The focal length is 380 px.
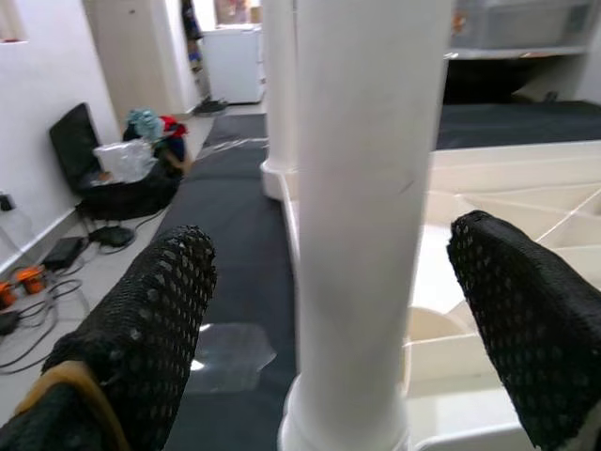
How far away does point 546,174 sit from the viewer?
35.3 centimetres

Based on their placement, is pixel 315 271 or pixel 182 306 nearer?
pixel 182 306

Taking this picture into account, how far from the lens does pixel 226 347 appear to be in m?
0.231

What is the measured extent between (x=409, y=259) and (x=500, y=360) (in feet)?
0.119

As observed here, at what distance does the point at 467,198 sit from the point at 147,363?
32.9cm

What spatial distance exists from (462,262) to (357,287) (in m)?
0.029

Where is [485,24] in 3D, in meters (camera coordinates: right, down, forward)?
(0.429, -0.455, 0.868)

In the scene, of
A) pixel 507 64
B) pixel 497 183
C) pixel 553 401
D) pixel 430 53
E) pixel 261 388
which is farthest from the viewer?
pixel 507 64

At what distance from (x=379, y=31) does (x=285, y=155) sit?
302 mm

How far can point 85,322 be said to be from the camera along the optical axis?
0.062 metres

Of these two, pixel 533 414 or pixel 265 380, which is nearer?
pixel 533 414

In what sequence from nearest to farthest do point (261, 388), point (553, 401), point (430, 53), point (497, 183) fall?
point (553, 401) → point (430, 53) → point (261, 388) → point (497, 183)

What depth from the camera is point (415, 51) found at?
8.6cm

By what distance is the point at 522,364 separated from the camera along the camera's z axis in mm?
70

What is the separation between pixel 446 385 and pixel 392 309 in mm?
103

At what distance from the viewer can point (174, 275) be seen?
0.076m

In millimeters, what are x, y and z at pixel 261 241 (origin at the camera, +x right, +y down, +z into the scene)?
(-34, 17, 338)

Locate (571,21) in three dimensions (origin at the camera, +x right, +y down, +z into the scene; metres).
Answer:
(0.586, -0.432, 0.813)

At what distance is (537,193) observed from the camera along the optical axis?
0.350 metres

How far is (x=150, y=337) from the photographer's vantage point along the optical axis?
2.53 inches

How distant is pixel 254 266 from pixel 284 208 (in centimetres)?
9.6

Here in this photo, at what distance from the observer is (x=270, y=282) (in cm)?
28.3

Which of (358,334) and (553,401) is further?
(358,334)
